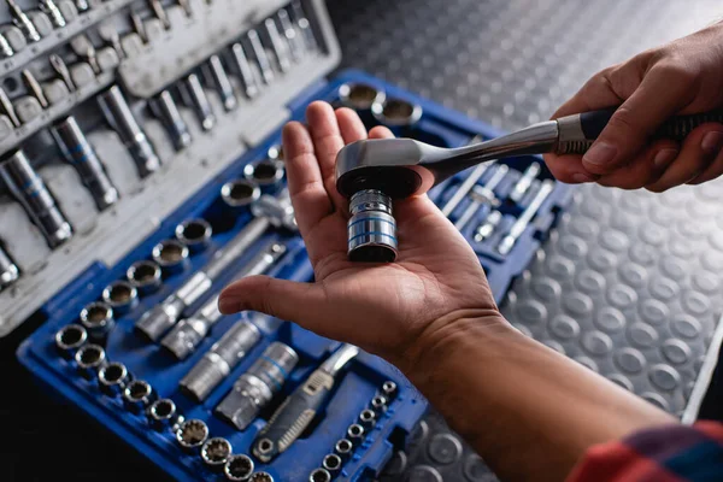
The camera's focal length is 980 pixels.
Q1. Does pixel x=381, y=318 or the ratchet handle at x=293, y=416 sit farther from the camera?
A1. The ratchet handle at x=293, y=416 is farther.

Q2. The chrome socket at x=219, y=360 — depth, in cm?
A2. Close to 80.6 cm.

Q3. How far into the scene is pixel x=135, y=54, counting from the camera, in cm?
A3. 84.5 cm, roughly.

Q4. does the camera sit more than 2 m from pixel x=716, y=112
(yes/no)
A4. No

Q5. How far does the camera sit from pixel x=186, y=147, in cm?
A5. I'd say 92.6 cm.

